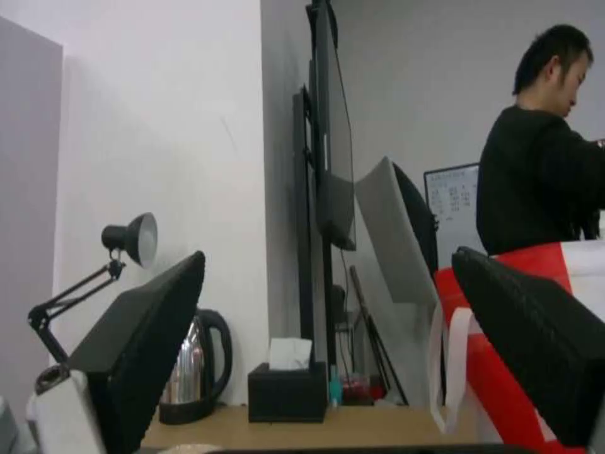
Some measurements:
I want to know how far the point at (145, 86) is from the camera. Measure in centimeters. 114.0 cm
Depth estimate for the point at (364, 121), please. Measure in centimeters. 338.4 cm
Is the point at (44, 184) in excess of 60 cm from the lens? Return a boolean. true
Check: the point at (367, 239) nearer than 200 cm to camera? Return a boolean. false
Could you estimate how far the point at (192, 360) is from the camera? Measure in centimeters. 87.9 cm
